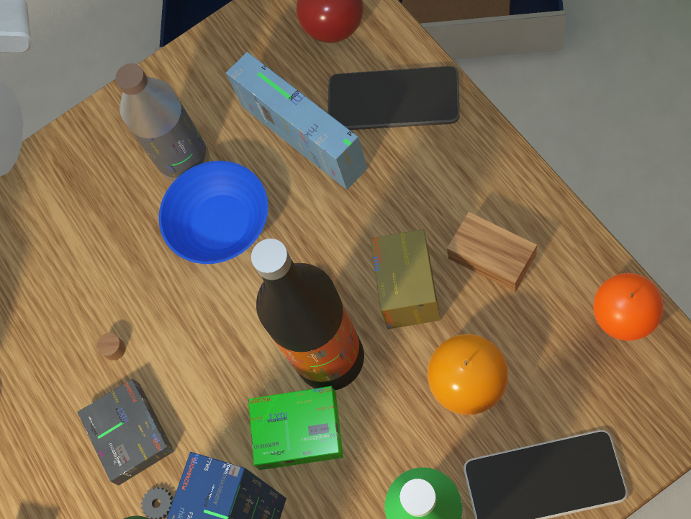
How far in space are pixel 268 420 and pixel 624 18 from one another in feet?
4.991

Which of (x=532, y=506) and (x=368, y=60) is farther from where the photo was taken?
(x=368, y=60)

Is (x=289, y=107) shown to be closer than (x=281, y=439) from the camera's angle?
No

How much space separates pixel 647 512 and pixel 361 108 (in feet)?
3.445

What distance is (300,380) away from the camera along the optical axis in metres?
1.113

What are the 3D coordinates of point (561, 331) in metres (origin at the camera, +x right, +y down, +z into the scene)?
(0.228, 0.077, 1.089)

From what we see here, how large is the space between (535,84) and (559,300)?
1201 mm

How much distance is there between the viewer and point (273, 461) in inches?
41.58

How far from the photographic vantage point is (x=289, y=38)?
1.276 meters

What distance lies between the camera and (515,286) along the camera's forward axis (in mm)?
1096

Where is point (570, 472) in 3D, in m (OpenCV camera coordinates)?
(0.225, 0.213, 1.027)

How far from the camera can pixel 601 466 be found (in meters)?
1.025

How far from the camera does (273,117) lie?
3.864 ft

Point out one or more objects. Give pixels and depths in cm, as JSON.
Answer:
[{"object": "block", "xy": [491, 251], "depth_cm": 110.1}]

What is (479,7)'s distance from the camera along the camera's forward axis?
7.281 ft

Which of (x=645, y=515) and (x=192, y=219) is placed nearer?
(x=192, y=219)

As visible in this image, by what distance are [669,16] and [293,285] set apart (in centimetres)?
163.5

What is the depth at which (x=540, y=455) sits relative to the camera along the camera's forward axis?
3.403ft
